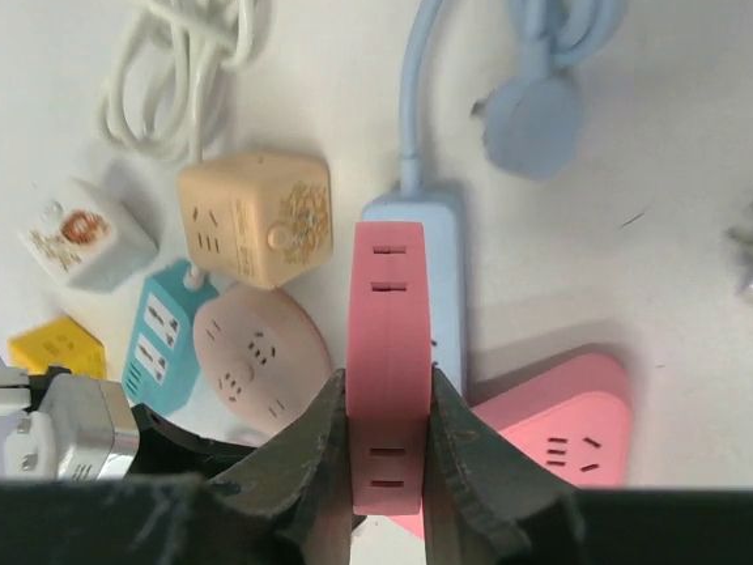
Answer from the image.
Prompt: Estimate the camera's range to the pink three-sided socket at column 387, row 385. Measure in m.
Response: About 0.121 m.

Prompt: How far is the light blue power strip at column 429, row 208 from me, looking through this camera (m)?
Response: About 0.243 m.

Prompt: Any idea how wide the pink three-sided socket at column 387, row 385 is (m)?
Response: About 0.018 m.

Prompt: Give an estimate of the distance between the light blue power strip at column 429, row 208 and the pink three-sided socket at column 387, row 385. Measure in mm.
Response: About 137 mm.

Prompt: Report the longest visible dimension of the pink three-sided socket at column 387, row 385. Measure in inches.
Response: About 3.0 in.

